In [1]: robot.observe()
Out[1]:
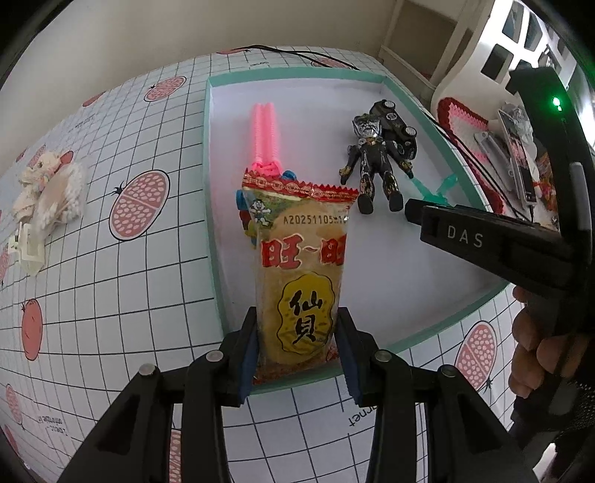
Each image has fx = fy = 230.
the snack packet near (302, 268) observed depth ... 3.7 inches
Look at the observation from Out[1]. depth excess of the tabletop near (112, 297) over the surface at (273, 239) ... 1.7 inches
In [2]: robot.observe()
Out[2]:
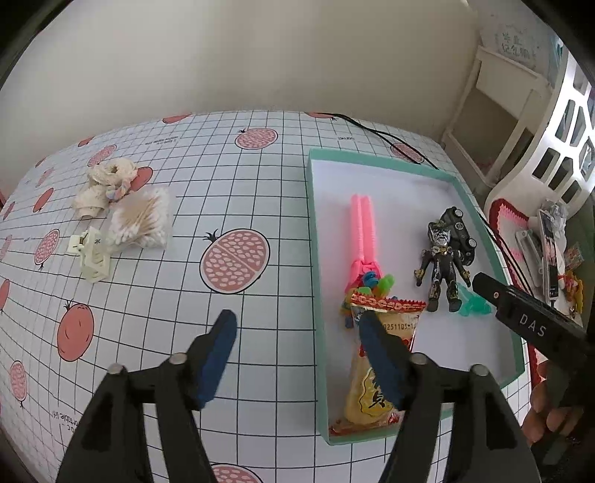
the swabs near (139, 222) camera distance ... 7.3 inches
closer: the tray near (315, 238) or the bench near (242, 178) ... the tray
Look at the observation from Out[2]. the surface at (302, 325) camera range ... 7.0 inches
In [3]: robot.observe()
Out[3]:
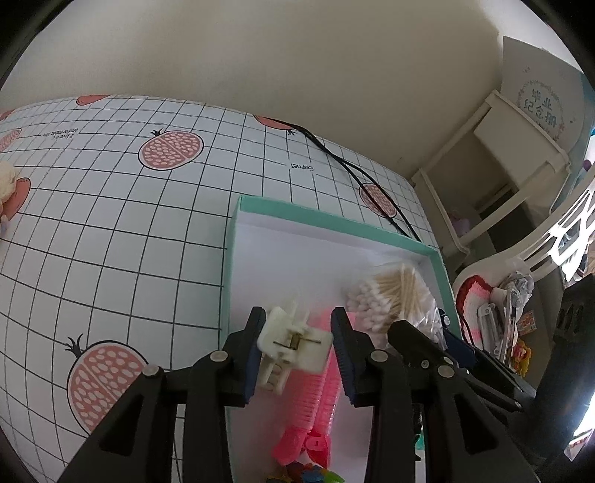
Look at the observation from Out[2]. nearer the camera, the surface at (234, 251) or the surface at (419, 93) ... the surface at (234, 251)
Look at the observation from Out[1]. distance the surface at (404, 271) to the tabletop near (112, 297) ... 8.8 inches
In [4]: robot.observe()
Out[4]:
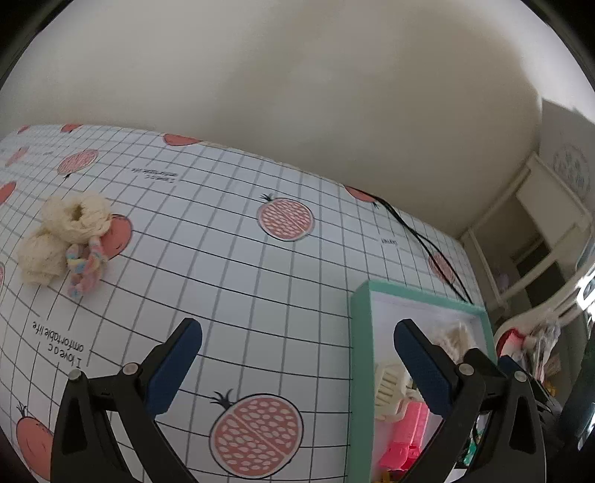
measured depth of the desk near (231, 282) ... 7.2 inches
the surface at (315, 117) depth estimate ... 13.1 inches
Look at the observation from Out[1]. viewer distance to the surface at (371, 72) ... 10.9 inches
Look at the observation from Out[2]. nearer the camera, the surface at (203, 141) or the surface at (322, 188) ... the surface at (322, 188)
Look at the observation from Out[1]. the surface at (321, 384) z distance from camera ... 5.1 inches
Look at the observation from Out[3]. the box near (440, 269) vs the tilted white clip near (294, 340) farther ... the box
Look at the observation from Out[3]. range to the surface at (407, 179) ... 18.7 inches
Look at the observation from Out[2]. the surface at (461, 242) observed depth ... 8.0 inches
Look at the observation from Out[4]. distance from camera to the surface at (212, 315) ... 6.4 inches
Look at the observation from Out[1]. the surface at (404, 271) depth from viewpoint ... 6.2 inches
